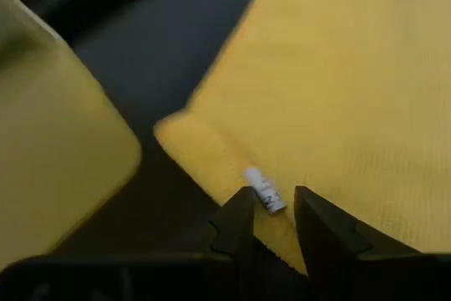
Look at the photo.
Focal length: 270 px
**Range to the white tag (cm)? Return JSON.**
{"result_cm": 11.8}

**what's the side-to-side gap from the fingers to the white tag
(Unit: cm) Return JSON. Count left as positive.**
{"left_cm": 0.4}

